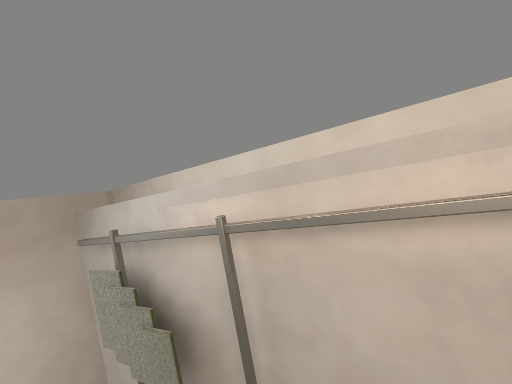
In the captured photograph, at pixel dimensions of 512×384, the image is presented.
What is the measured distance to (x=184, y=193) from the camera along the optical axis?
1456mm

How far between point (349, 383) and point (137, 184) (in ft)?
7.754

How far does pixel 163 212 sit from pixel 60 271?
1460 mm

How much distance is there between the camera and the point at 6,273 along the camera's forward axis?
180.2cm

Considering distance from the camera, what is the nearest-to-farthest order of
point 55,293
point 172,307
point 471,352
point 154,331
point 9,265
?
point 471,352
point 154,331
point 172,307
point 9,265
point 55,293

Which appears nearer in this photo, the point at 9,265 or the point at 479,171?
the point at 479,171

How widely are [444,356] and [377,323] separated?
0.816 ft

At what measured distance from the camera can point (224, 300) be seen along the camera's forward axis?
1.387m

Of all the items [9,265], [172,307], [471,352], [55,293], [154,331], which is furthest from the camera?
[55,293]

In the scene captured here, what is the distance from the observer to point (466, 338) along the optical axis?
0.852 m

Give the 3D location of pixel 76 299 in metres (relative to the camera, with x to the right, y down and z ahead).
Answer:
(-1.778, 1.065, 2.174)

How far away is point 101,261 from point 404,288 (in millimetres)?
2318

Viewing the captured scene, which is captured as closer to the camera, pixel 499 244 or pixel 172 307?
pixel 499 244

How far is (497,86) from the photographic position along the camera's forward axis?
1.048m

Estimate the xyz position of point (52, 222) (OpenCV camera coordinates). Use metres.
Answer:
(-1.953, 0.293, 2.106)

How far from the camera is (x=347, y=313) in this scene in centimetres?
104.8

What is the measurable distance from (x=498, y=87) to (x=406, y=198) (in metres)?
0.769

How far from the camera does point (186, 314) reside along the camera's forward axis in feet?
5.112

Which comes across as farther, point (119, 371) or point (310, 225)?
point (119, 371)

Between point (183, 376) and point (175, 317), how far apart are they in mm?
456

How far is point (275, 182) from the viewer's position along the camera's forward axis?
1152mm

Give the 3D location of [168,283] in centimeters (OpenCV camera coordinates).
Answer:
(-64.3, 67.3, 161.4)

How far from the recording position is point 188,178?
1999 mm
